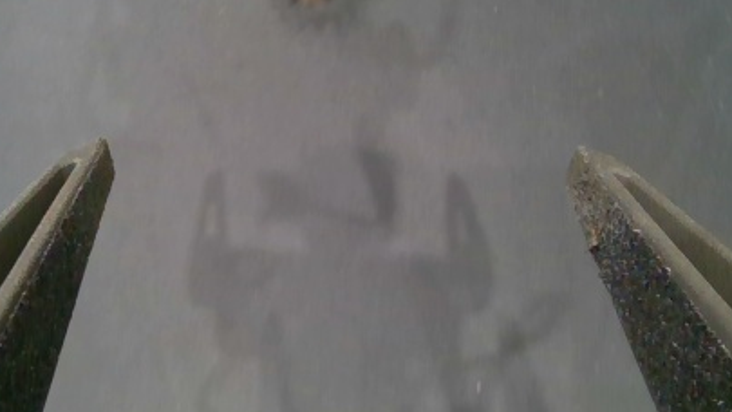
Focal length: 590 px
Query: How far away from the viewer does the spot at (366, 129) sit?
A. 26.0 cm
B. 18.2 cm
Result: A. 26.0 cm
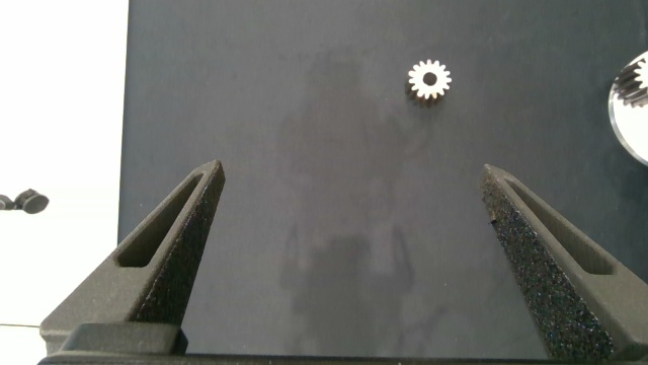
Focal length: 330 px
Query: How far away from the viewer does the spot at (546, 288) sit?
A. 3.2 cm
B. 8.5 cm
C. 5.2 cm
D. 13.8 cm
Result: B. 8.5 cm
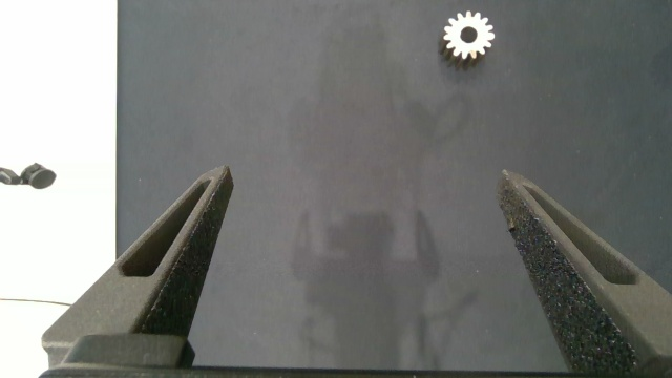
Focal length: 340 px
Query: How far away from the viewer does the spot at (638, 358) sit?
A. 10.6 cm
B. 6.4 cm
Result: B. 6.4 cm
